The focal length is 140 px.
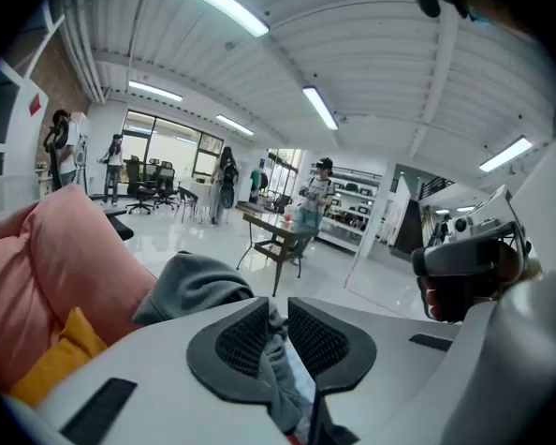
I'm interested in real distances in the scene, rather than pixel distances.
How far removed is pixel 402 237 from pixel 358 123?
466.3 centimetres

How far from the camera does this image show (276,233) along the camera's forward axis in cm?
110.3

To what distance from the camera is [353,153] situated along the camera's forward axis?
3.441m

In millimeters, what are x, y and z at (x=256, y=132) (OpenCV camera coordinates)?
(-588, -2594, 3660)

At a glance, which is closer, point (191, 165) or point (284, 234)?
point (284, 234)

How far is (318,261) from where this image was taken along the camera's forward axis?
2.285 m

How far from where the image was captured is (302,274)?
5.818 ft

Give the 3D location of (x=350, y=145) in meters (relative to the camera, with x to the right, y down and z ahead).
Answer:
(1.900, -2.018, 3.241)

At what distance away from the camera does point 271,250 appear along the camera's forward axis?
4.184 feet

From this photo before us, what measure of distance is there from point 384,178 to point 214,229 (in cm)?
402.7

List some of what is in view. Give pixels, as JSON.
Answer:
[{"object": "hooded mound", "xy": [192, 284]}]

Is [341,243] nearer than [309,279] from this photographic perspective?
No

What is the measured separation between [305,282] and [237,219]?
2.128 meters

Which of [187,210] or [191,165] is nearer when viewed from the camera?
[187,210]

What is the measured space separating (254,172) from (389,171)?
4.049 m

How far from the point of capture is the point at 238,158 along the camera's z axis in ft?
14.771

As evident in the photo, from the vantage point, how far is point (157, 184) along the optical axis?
232.7 centimetres

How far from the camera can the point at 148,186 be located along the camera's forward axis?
224.4cm
